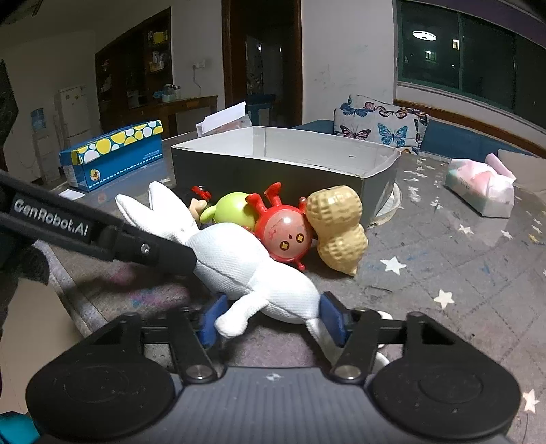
Length of the peanut toy at (334, 210) (longest side) in inches? Answer in a sentence.
It's about 2.8 in long.

